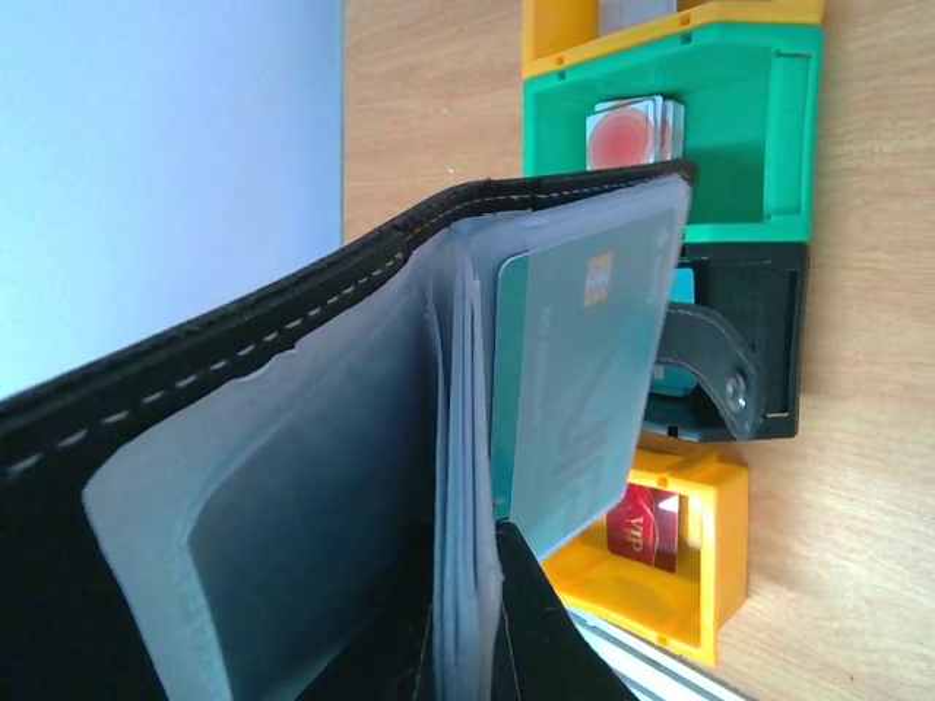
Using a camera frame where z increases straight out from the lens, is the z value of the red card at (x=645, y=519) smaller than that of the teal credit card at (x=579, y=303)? no
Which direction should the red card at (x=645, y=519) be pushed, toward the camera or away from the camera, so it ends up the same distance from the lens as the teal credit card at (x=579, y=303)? toward the camera
